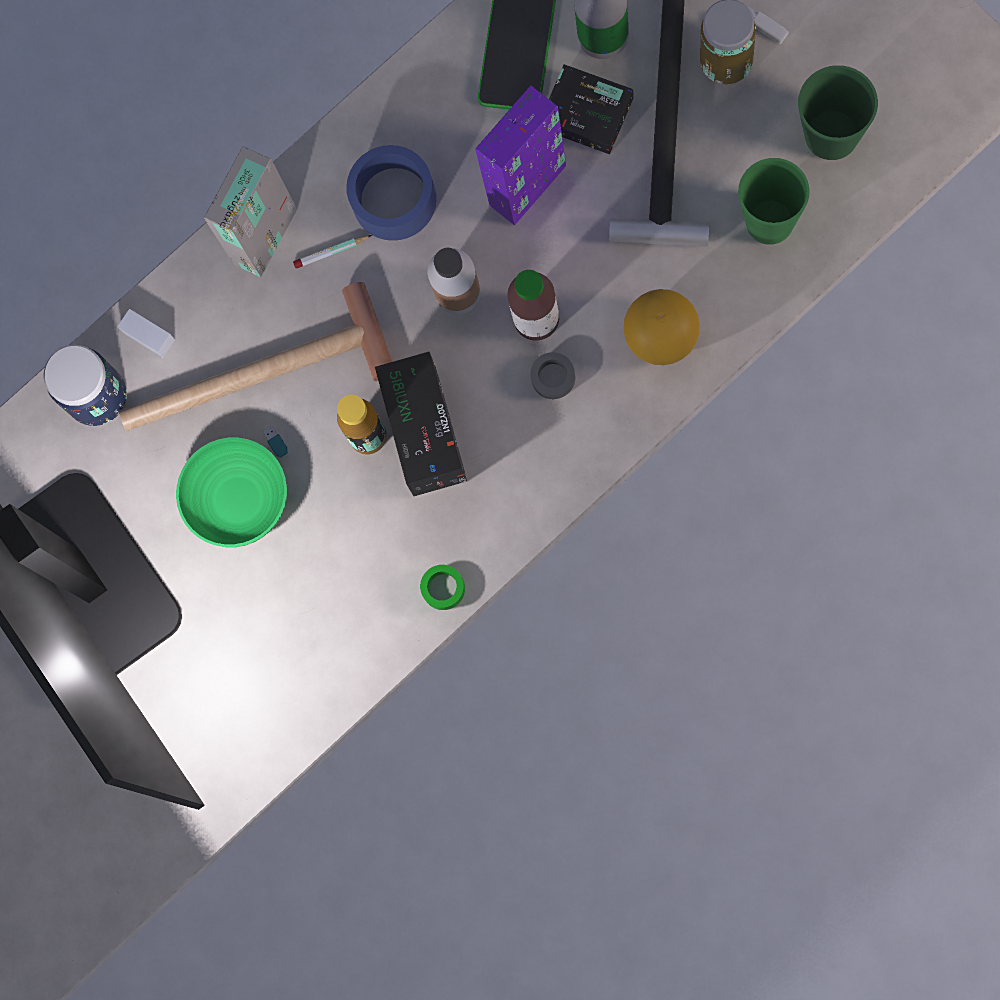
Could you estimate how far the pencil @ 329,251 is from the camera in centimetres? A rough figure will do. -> 253 cm
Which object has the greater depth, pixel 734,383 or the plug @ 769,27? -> Pixel 734,383
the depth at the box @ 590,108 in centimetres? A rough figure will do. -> 251 cm
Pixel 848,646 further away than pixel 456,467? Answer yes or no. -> Yes
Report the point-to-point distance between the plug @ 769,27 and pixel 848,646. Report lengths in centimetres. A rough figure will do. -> 107 cm
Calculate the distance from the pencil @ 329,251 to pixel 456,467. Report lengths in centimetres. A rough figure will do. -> 31 cm
